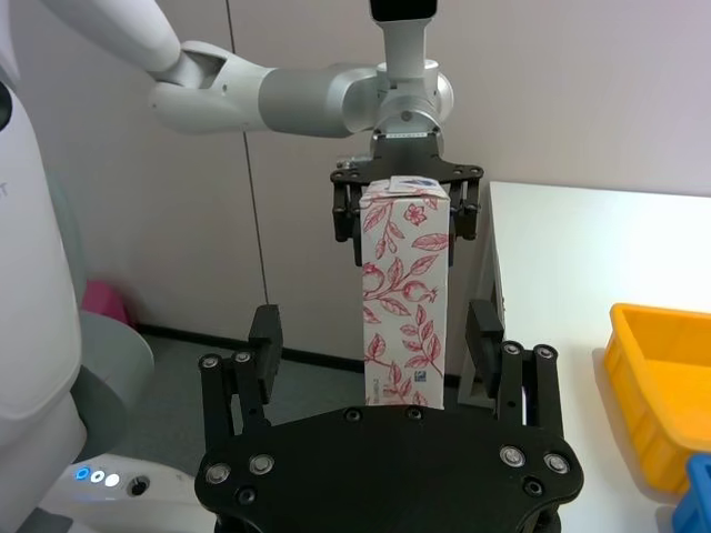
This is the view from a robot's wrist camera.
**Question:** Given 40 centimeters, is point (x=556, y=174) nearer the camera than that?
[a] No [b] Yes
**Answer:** [a]

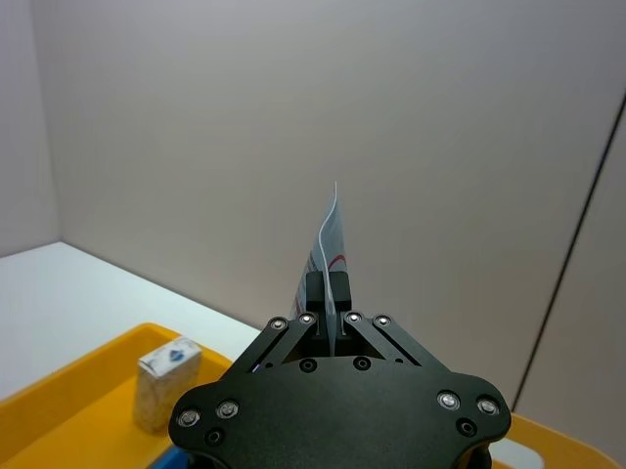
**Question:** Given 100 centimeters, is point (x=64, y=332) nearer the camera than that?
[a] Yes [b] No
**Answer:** [a]

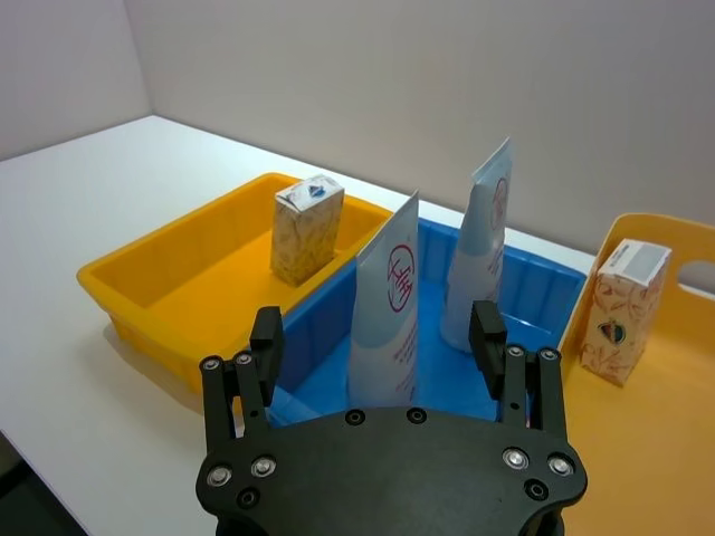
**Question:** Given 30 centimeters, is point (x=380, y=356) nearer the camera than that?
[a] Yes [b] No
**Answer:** [a]

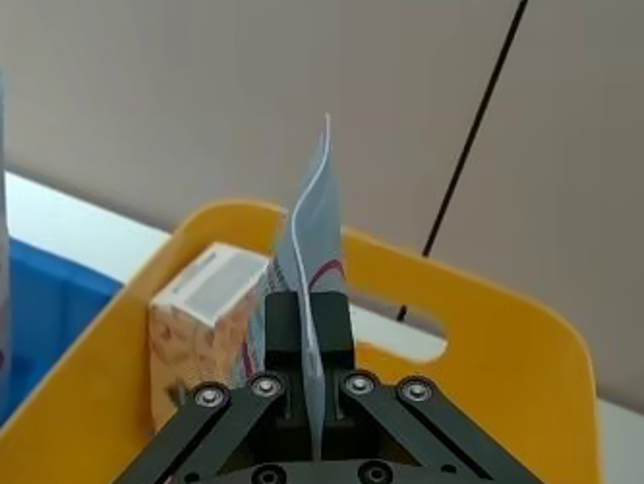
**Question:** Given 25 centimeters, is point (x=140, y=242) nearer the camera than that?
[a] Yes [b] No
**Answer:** [b]

